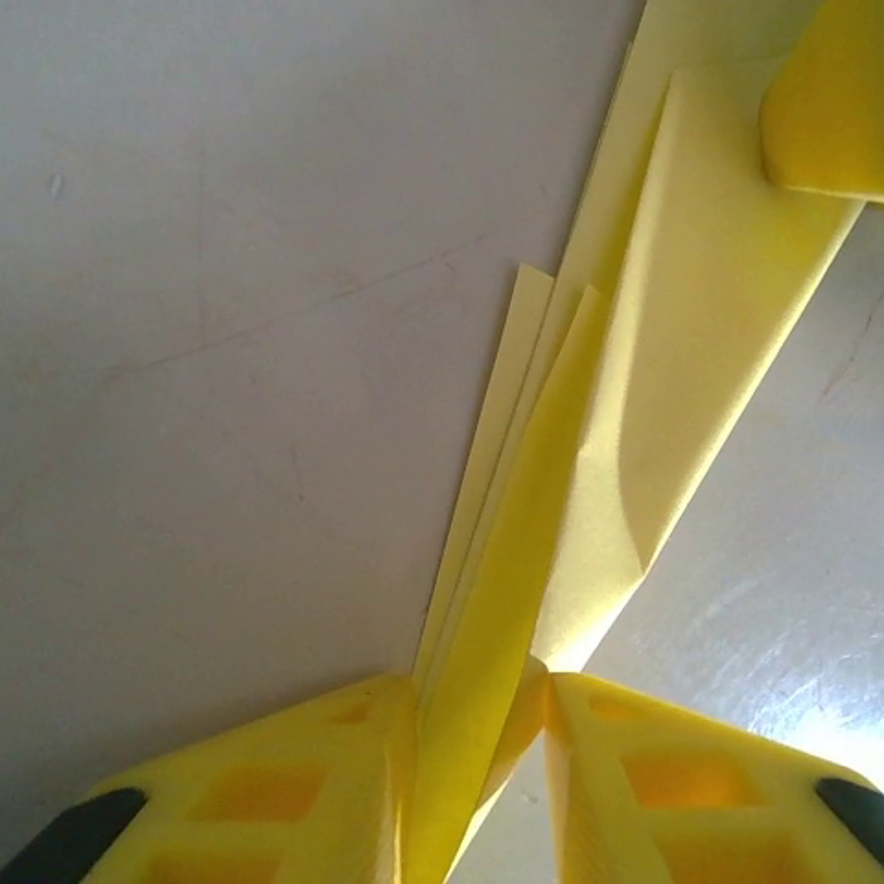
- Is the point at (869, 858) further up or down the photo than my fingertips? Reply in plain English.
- The point at (869, 858) is further down in the photo.
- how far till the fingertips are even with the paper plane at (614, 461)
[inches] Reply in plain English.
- The fingertips would come level with the paper plane at (614, 461) after a forward move of 1.2 in.
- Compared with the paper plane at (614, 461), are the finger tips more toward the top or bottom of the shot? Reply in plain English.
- The finger tips are closer to the bottom edge than the paper plane at (614, 461).
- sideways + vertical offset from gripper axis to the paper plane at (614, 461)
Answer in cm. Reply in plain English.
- To center the paper plane at (614, 461) on the tool axis, the gripper moves 2.1 cm right and 2.0 cm up.
